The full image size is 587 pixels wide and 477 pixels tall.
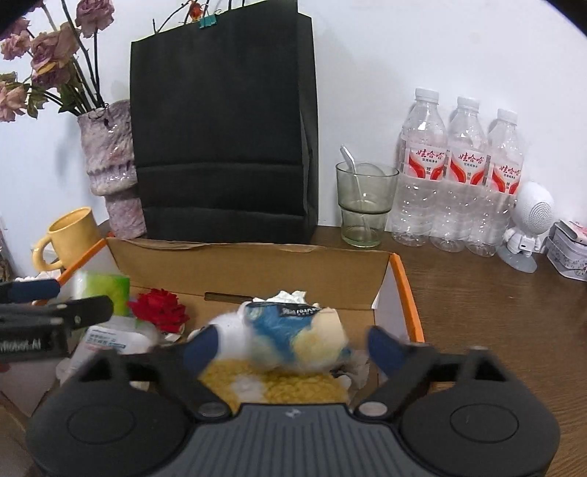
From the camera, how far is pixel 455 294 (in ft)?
0.948

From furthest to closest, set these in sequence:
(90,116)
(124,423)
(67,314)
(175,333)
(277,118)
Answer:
1. (90,116)
2. (277,118)
3. (175,333)
4. (67,314)
5. (124,423)

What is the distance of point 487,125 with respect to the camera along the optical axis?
0.955 ft

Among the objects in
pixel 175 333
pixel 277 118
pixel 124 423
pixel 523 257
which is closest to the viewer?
pixel 124 423

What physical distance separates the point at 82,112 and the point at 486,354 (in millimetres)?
534

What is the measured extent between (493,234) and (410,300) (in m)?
0.297

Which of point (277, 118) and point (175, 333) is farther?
point (277, 118)

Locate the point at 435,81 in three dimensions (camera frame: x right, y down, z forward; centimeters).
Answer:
(19.8, -25.7, 28.3)

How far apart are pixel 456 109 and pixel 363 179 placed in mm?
182

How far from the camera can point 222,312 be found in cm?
27.6

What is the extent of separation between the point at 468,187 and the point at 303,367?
32.5 centimetres

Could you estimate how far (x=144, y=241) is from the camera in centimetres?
27.2

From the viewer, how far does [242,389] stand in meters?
0.141

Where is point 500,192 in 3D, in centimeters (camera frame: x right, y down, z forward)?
(28.9, -10.0, 29.4)

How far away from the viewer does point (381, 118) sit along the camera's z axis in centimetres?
33.9

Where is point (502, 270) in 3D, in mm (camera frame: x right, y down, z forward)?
(313, 10, 323)

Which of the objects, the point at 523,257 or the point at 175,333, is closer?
the point at 175,333

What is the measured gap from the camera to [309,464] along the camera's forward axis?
0.040 m

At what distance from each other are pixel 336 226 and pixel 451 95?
282 millimetres

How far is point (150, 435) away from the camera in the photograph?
0.138 ft

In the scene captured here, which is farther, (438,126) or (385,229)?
(385,229)

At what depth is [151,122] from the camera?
29.6 centimetres

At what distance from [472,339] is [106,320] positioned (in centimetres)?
32.2
